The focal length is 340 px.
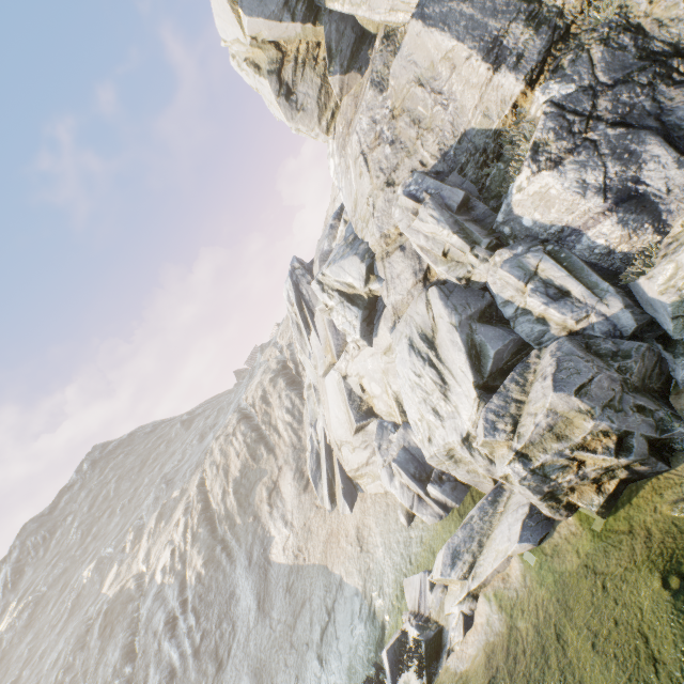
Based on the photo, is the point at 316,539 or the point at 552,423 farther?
the point at 316,539

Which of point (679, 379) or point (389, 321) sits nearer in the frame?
point (679, 379)

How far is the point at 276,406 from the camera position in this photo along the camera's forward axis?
3525 cm

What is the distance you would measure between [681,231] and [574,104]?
157 inches

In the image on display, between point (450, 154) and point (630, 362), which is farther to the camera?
point (450, 154)

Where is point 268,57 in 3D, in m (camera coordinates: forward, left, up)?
(16.69, 3.57, 13.90)

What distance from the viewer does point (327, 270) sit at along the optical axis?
1783 centimetres

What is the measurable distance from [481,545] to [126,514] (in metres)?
75.1

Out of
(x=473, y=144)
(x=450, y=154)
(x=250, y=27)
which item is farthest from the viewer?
(x=250, y=27)

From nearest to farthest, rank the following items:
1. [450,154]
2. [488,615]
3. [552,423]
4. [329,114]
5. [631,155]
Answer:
1. [552,423]
2. [631,155]
3. [488,615]
4. [450,154]
5. [329,114]

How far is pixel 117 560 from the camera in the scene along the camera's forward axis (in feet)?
161

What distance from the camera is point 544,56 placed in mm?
8820

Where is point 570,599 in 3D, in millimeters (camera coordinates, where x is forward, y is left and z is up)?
(6543, -4365, -4917)

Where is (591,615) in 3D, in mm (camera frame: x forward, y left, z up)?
(5953, -4344, -4753)

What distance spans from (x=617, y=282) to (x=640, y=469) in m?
4.18

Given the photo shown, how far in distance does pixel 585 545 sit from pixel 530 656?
7.74 ft

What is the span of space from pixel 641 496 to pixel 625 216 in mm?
5833

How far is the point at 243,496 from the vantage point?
31531 mm

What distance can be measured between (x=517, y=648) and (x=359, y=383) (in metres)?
12.3

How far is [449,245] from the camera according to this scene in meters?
10.8

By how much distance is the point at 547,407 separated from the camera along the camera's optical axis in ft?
22.3

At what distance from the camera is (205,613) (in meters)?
25.2

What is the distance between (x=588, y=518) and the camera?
282 inches
